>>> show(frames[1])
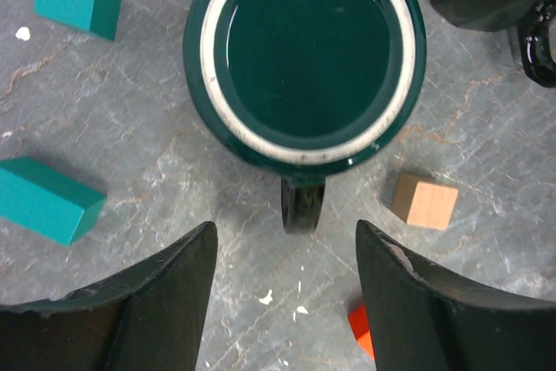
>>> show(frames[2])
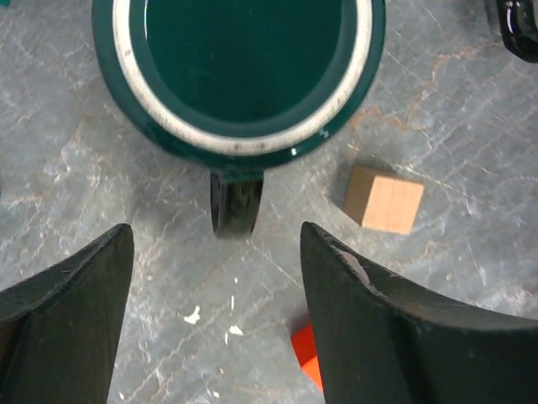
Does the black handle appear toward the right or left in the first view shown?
right
